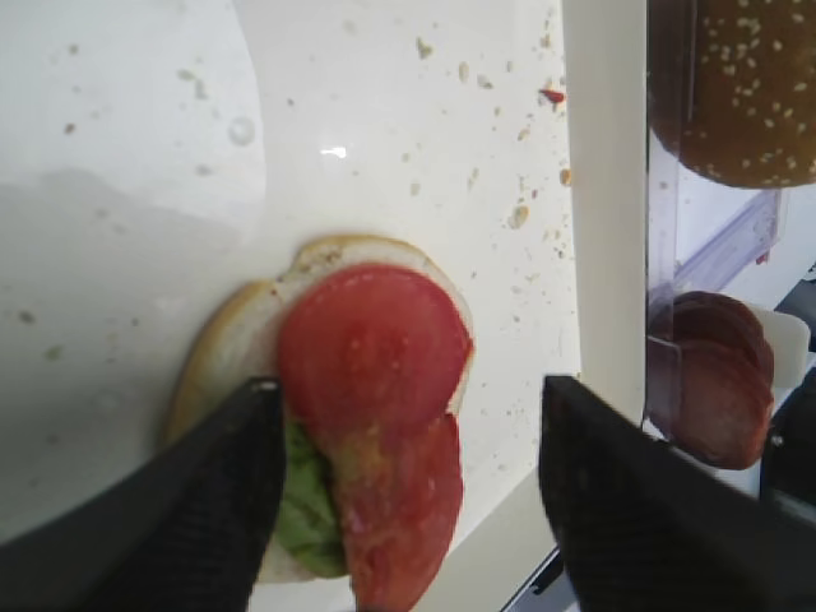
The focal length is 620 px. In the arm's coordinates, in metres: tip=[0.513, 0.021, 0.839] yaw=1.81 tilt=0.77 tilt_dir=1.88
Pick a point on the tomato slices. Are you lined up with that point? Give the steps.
Tomato slices: at (376, 383)
Spot straight below the gripper: (334, 378)
Gap right in the image ≈ 0.010 m
Gap up in the image ≈ -0.005 m
Image right, in the arm's axes = (cos(yaw), sin(yaw)) = (cos(1.81), sin(1.81)) = (-0.237, 0.972)
Image up, in the arm's axes = (-sin(yaw), cos(yaw)) = (-0.972, -0.237)
Move = gap right * image right + gap up * image up = 0.010 * (-0.237, 0.972) + (-0.005) * (-0.972, -0.237) = (0.002, 0.011) m
Target = tip + move = (0.513, 0.021) + (0.002, 0.011) = (0.515, 0.032) m
Distance to move = sqrt(0.002^2 + 0.011^2) = 0.011 m
Lined up (within 0.02 m)? 0.011 < 0.02, so yes
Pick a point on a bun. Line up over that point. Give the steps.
Bun: at (230, 351)
Spot straight below the gripper: (334, 378)
Gap right in the image ≈ -0.017 m
Gap up in the image ≈ 0.007 m
Image right, in the arm's axes = (cos(yaw), sin(yaw)) = (cos(1.81), sin(1.81)) = (-0.237, 0.972)
Image up, in the arm's axes = (-sin(yaw), cos(yaw)) = (-0.972, -0.237)
Move = gap right * image right + gap up * image up = -0.017 * (-0.237, 0.972) + 0.007 * (-0.972, -0.237) = (-0.003, -0.018) m
Target = tip + move = (0.513, 0.021) + (-0.003, -0.018) = (0.510, 0.003) m
Distance to move = sqrt((-0.003)^2 + (-0.018)^2) = 0.018 m
Lined up already (within 0.02 m)? 0.018 < 0.02, so yes
